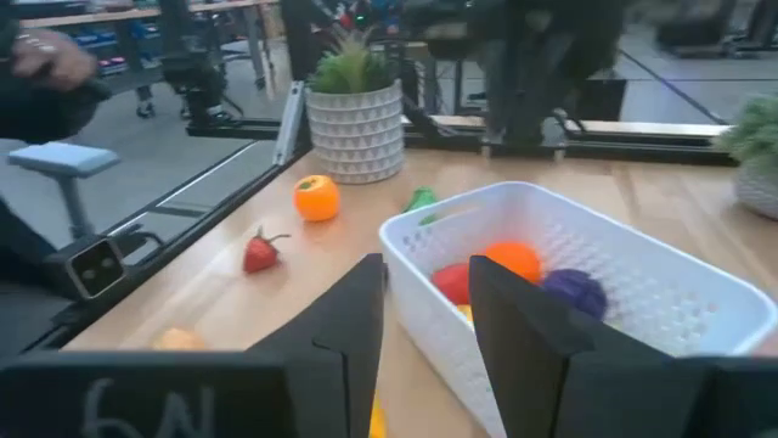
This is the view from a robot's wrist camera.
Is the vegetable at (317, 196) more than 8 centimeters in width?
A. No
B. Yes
A
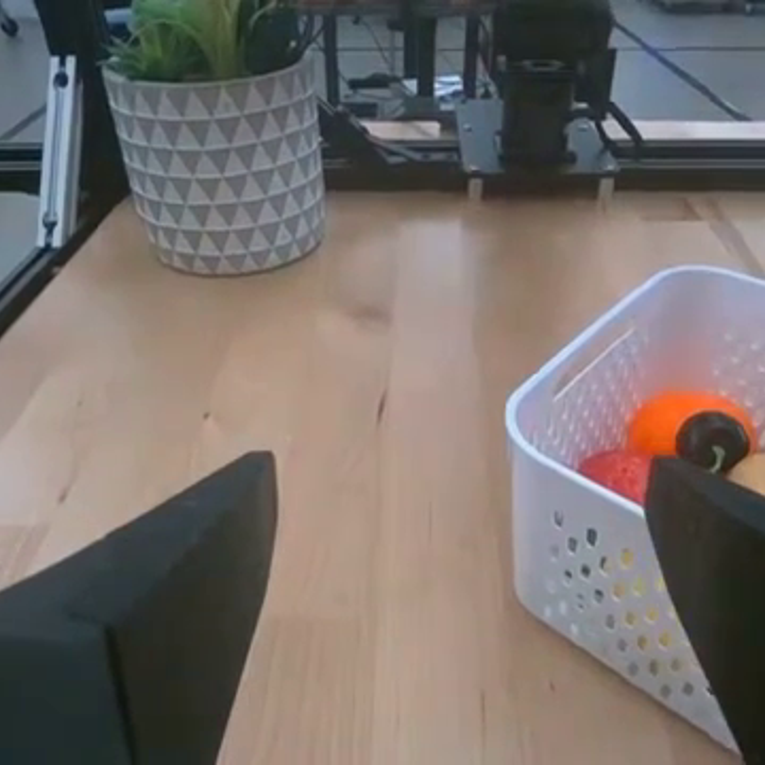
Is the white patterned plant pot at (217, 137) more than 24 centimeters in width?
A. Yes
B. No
B
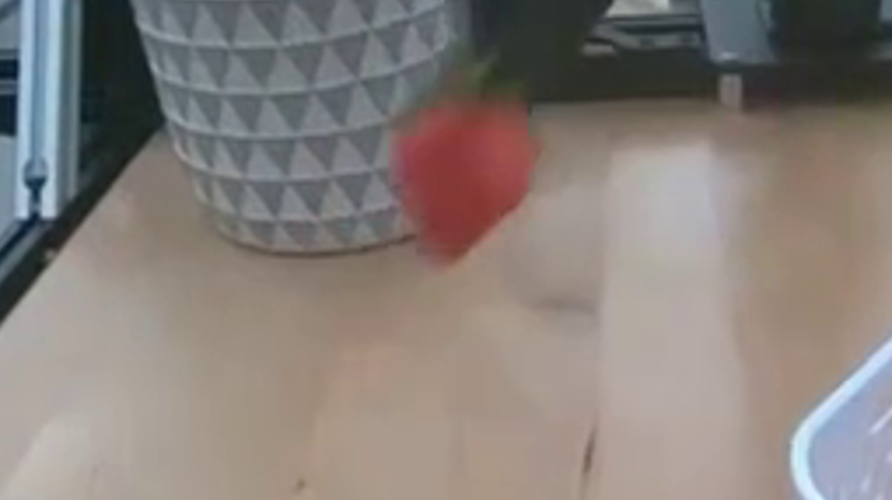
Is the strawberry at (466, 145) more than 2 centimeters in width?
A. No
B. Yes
B
